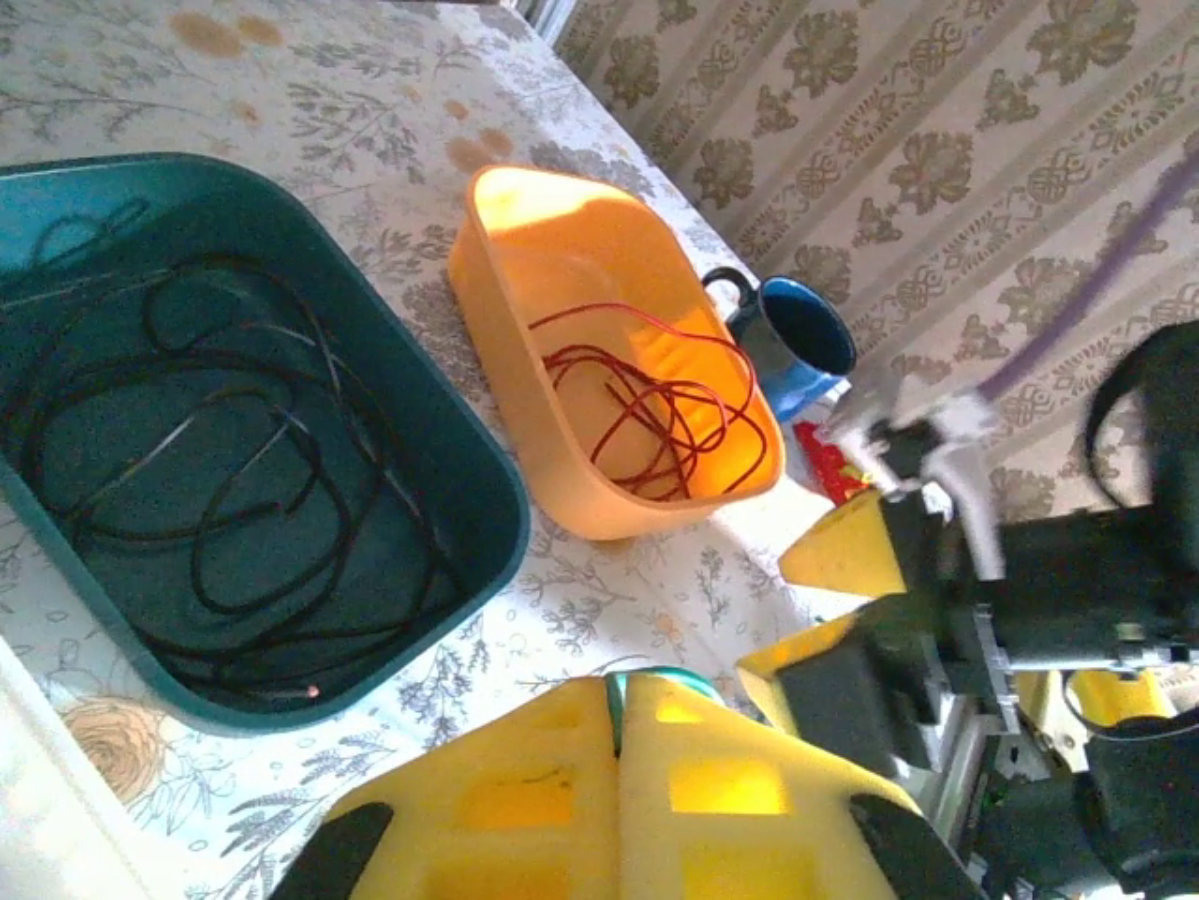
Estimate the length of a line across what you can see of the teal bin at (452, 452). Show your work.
Real size ~ 17.0 cm
Edge pixels: (39, 543), (371, 286)
Apparent size = sqrt((371 - 39)**2 + (543 - 286)**2) = 420 px
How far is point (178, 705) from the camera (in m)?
0.216
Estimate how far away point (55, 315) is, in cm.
31.5
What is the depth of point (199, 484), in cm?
31.4
